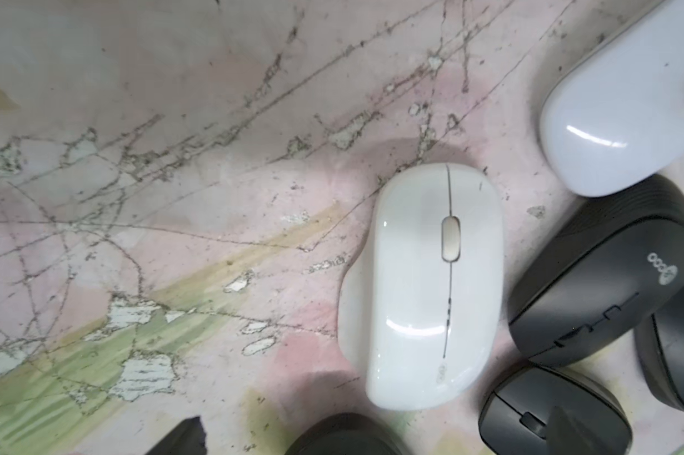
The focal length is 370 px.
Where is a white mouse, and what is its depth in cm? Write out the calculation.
Pixel: (424, 279)
Edges: (414, 409), (428, 164)
Apparent size = √((428 − 414)² + (409 − 164)²) = 245 px
Real size ≈ 9.9 cm
Distance from the camera = focal length × real size / apparent size = 370 × 9.9 / 245 = 15.0 cm
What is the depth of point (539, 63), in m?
0.148
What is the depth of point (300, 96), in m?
0.134
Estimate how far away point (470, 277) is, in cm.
14.5
